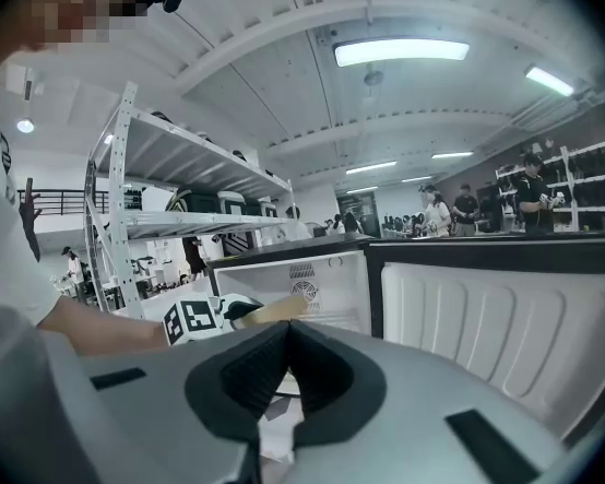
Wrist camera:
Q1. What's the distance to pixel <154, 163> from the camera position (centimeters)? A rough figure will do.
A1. 71cm.

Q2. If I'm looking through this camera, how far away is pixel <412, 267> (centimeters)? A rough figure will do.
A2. 21cm.

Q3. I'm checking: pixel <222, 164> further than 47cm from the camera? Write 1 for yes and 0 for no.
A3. 1

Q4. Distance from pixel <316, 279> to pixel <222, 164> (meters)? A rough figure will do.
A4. 0.99m.

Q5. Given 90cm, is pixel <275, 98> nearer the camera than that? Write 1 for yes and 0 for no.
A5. 0

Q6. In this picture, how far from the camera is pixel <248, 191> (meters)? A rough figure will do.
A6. 1.80m.

